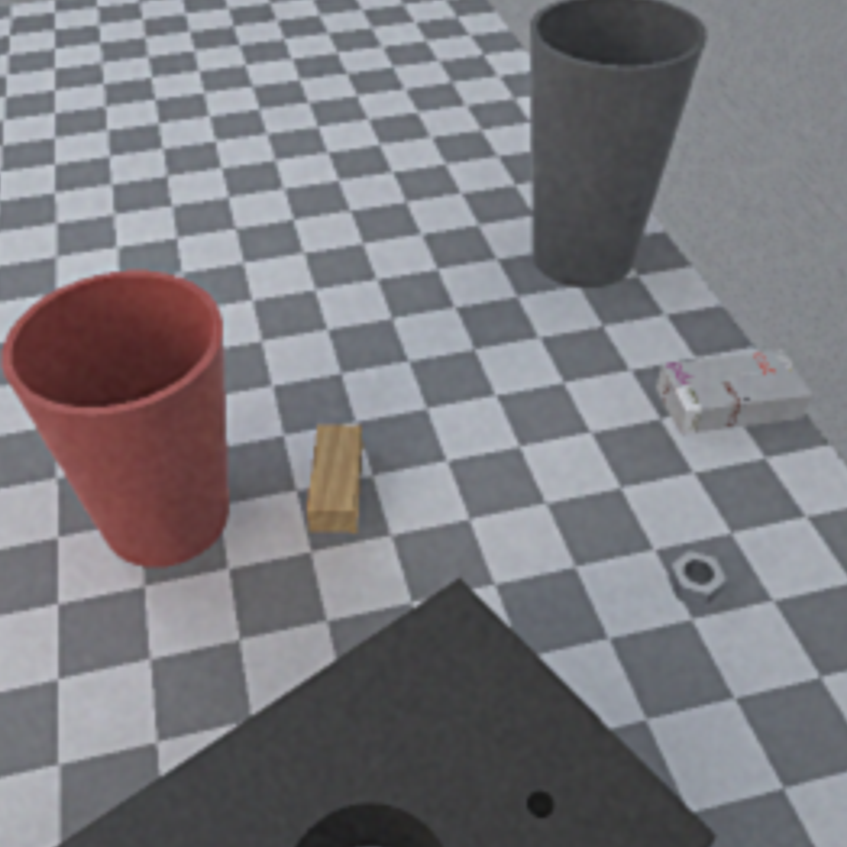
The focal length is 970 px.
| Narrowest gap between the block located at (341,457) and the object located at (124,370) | 0.030 metres |
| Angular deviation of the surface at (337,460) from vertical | 89° |
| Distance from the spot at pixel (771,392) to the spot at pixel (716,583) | 0.096 metres |
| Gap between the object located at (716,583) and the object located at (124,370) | 0.161 metres |
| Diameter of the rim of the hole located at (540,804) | 0.007 metres |
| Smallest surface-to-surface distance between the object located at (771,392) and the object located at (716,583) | 0.065 metres |
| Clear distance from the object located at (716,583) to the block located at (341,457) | 0.113 metres |
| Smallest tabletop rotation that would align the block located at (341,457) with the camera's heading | 0° |
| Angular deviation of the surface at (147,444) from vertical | 7° |
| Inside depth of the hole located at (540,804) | 0.015 metres |
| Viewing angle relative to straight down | 44° |
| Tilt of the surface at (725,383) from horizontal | 0° |
